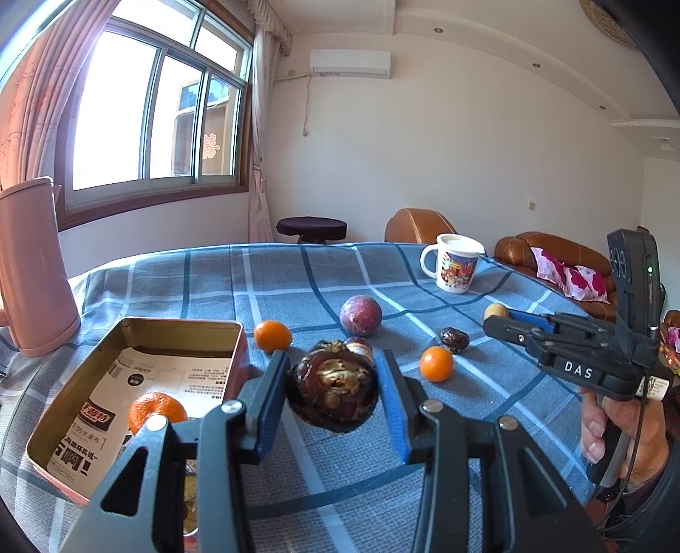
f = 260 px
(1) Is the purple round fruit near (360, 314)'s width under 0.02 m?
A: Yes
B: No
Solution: B
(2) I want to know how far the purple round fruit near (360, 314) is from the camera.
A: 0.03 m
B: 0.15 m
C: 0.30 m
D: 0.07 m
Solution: C
